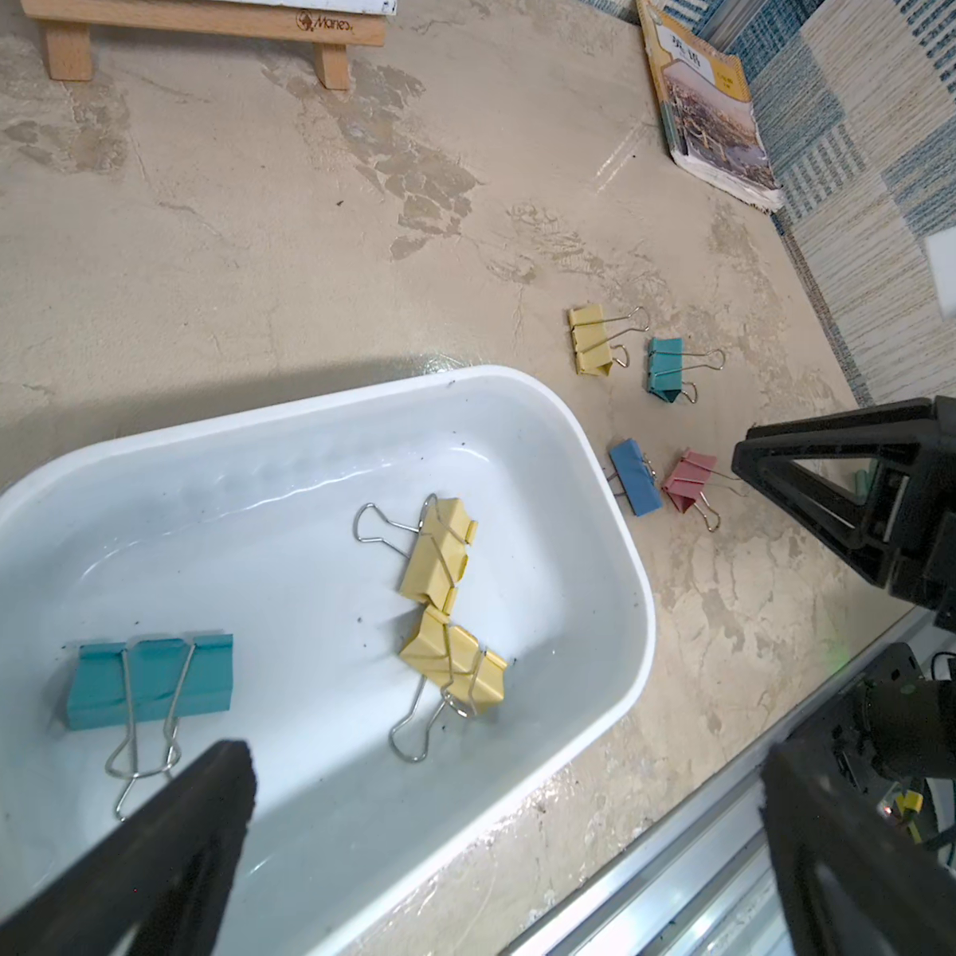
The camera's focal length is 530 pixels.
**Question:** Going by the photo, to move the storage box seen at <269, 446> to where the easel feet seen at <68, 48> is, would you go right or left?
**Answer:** left

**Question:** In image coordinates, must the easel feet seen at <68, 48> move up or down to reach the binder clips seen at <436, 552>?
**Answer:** down

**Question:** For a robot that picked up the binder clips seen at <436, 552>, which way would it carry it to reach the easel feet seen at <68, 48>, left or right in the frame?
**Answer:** left

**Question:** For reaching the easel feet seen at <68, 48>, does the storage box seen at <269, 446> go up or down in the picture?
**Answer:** up

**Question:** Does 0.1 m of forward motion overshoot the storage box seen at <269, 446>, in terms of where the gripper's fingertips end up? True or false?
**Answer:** False

